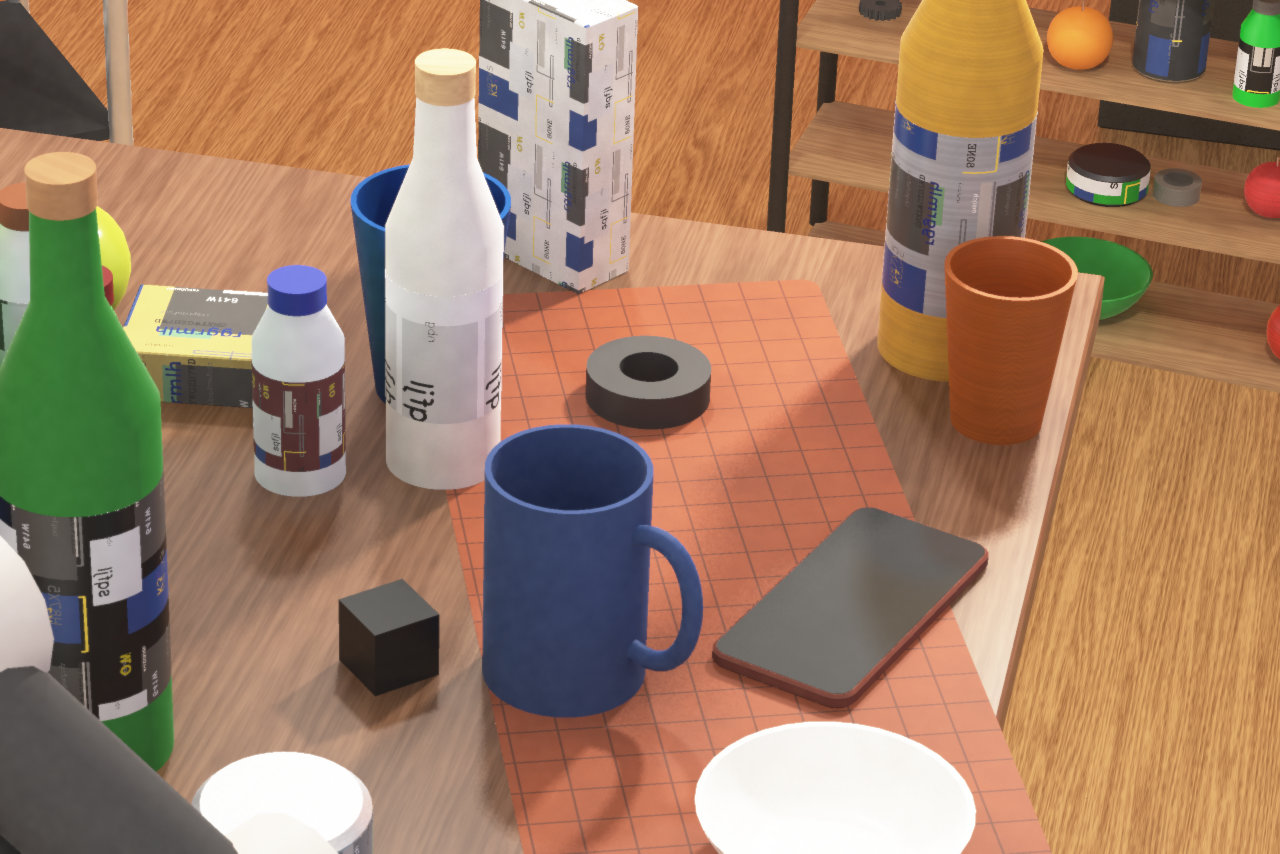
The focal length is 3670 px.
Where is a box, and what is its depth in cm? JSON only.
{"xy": [197, 342], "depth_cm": 196.5}
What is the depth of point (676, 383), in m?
1.967
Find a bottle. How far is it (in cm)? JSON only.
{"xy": [298, 387], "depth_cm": 186.0}
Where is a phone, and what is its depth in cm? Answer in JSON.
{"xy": [850, 607], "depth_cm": 180.8}
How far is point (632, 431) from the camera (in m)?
1.960
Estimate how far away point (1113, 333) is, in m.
3.843
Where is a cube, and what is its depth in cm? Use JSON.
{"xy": [388, 637], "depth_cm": 173.3}
